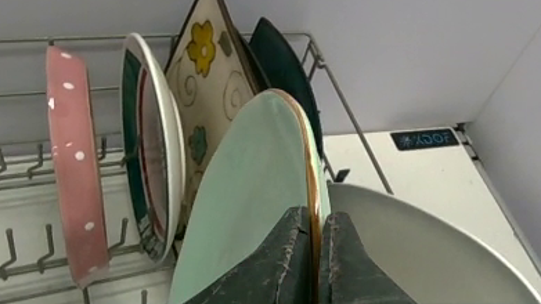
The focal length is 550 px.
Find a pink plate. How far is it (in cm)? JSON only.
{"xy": [71, 131], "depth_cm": 36.2}
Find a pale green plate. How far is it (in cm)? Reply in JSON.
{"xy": [264, 169], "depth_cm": 20.5}
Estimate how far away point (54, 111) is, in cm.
36.1
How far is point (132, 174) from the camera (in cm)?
55.1
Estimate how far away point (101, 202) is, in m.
0.380
